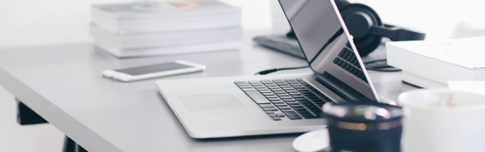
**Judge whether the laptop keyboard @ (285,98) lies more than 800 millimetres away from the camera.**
Yes.

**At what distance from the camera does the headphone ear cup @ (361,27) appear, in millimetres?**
About 1215 millimetres.

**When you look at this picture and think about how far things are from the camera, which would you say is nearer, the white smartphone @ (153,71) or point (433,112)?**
Point (433,112).

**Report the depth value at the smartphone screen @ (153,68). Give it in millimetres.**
About 1216 millimetres.

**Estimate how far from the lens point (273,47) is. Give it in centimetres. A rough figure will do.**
About 141 centimetres.

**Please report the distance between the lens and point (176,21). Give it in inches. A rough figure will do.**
About 54 inches.

